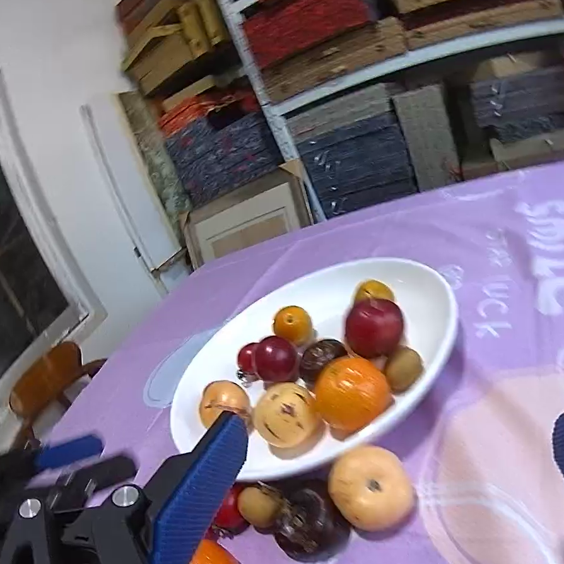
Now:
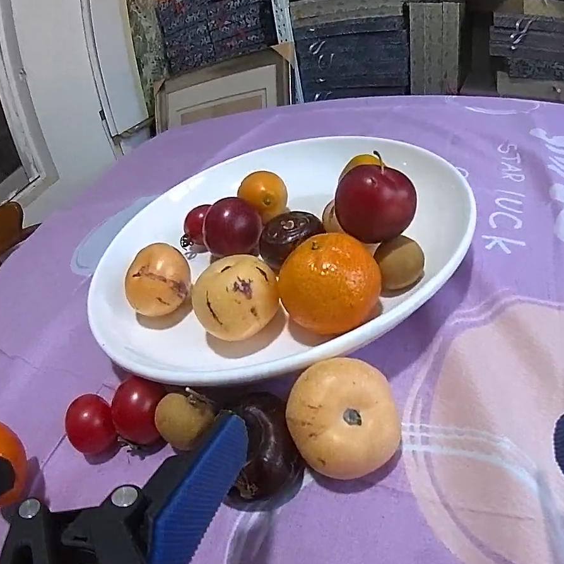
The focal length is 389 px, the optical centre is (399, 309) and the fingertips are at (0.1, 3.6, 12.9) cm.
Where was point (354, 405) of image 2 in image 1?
[373, 477]
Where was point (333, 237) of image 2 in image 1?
[347, 361]
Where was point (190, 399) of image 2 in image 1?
[262, 490]
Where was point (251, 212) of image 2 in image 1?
[288, 345]
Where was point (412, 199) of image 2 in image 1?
[400, 321]
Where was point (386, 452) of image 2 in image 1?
[402, 508]
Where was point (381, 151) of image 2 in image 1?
[380, 273]
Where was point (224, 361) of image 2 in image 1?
[283, 462]
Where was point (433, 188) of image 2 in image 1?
[424, 299]
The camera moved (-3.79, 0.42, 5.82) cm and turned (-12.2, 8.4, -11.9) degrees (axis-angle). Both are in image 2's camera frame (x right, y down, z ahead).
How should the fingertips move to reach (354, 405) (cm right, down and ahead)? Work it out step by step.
In image 1: (373, 477)
Lens distortion: significant, but it mostly cancels in the depth
Without the rotation = (373, 477) rotated by (12.2, -8.4, 11.9) degrees = (294, 375)
Disparity in x = 294 − 354 = -60 px
Pixels from centre = 294 − 399 = -105 px
Depth = (focal length × move right − pixels from centre × move ahead) / disparity = (389 × (-3.79) − (-105) × 5.82) / (-60) = (-1474.31 − (-611.1)) / (-60) = -863.21 / (-60) = 14.4 cm
Right of the camera = (x − centre x) × depth / focal length = (354 − 399) × 14.4 / 389 = -1.7 cm
Down from the camera = (y − centre y) × depth / focal length = (405 − 309) × 14.4 / 389 = 3.6 cm
From the fingertips = (right, down, depth) − fingertips = (-1.7, 3.6, 14.4) − (0.1, 3.6, 12.9) = (-1.8, 0.0, 1.5) cm
Between the fingers? maybe
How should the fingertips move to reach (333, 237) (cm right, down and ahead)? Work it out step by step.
In image 1: (347, 361)
Lens distortion: small
Without the rotation = (347, 361) rotated by (12.2, -8.4, 11.9) degrees = (286, 260)
Disparity in x = 286 − 333 = -47 px
Pixels from centre = 286 − 399 = -113 px
Depth = (focal length × move right − pixels from centre × move ahead) / disparity = (389 × (-3.79) − (-113) × 5.82) / (-47) = (-1474.31 − (-657.66)) / (-47) = -816.65 / (-47) = 17.4 cm
Right of the camera = (x − centre x) × depth / focal length = (333 − 399) × 17.4 / 389 = -3.0 cm
Down from the camera = (y − centre y) × depth / focal length = (237 − 309) × 17.4 / 389 = -3.2 cm
From the fingertips = (right, down, depth) − fingertips = (-3.0, -3.2, 17.4) − (0.1, 3.6, 12.9) = (-3.1, -6.8, 4.5) cm
Between the fingers? no
